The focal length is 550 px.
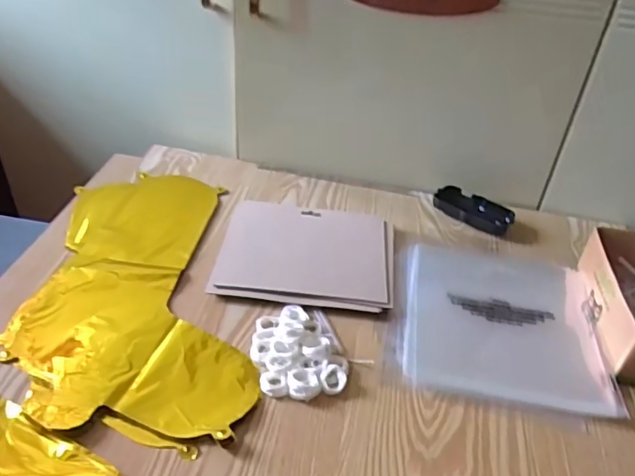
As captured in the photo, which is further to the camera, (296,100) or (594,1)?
(296,100)

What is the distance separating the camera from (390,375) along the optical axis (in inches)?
21.61

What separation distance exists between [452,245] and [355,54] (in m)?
0.301

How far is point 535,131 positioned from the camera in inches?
30.61

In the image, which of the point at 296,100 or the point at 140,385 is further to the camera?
the point at 296,100

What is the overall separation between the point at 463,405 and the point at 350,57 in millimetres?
495

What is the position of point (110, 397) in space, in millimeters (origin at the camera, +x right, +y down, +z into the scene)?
(-187, 144, 498)

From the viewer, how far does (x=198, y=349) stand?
554 millimetres

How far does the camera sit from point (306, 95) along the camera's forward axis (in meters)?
0.811

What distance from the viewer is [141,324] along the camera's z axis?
575mm

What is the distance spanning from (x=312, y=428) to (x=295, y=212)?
1.065 feet

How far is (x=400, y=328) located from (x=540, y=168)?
364 mm

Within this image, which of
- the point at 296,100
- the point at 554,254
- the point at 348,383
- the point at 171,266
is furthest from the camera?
the point at 296,100

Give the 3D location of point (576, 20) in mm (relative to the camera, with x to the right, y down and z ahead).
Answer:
(322, -271, 686)

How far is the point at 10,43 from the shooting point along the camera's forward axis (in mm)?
911

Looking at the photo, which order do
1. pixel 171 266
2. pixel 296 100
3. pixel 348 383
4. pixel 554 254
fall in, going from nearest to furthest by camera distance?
1. pixel 348 383
2. pixel 171 266
3. pixel 554 254
4. pixel 296 100

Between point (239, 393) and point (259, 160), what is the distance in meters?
0.435

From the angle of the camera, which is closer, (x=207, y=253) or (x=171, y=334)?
(x=171, y=334)

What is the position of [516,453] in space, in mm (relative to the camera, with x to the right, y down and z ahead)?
(178, 192, 493)

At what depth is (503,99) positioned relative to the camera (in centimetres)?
77.3

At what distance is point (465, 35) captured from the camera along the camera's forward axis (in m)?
0.745

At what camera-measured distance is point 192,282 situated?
2.101ft

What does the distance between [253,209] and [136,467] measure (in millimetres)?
375
